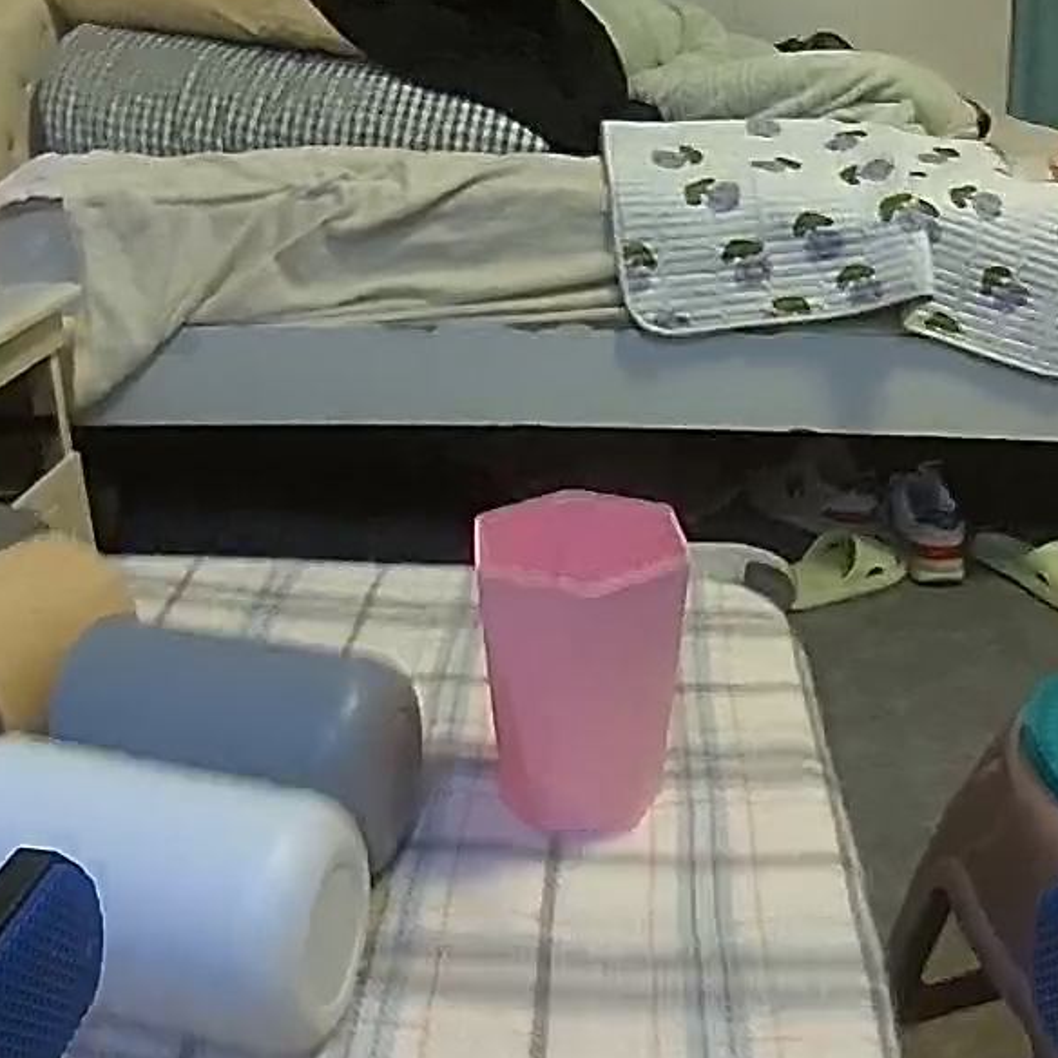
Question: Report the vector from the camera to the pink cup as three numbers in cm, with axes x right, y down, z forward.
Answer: (0.3, 3.4, 31.9)

